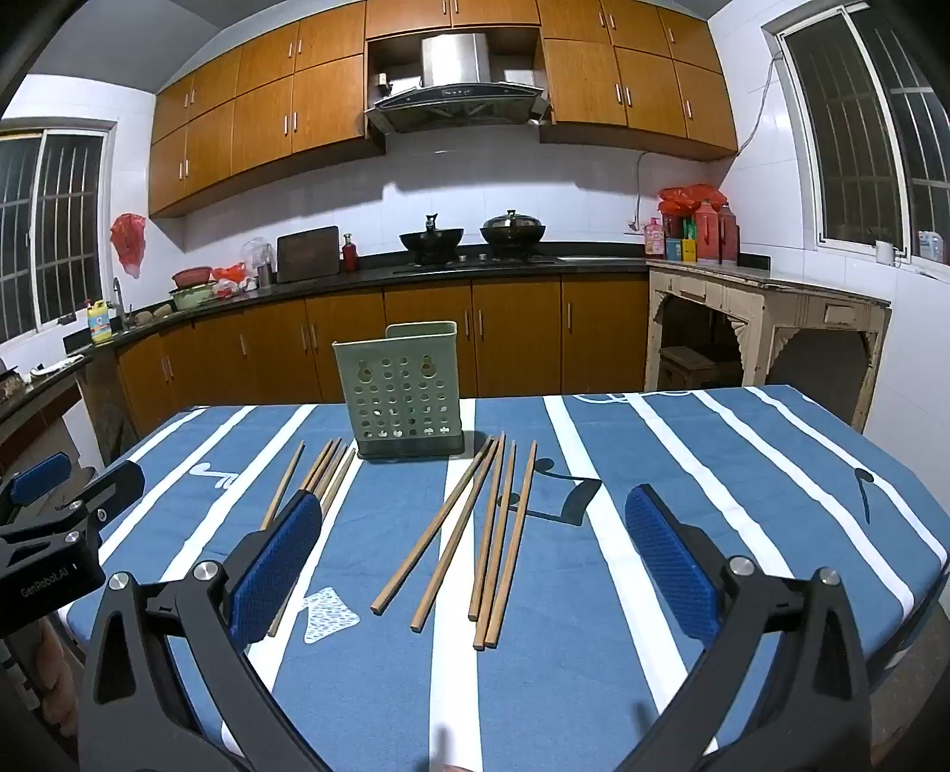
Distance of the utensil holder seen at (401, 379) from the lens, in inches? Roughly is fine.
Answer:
The utensil holder seen at (401, 379) sits about 15 inches away.
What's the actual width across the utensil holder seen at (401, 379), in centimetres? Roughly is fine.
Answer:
Maybe 13 centimetres.
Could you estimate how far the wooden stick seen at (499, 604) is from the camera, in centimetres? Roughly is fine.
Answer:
That's 22 centimetres.
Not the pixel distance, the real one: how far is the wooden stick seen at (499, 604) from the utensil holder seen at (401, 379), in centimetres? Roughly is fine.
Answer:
Somewhere around 24 centimetres.
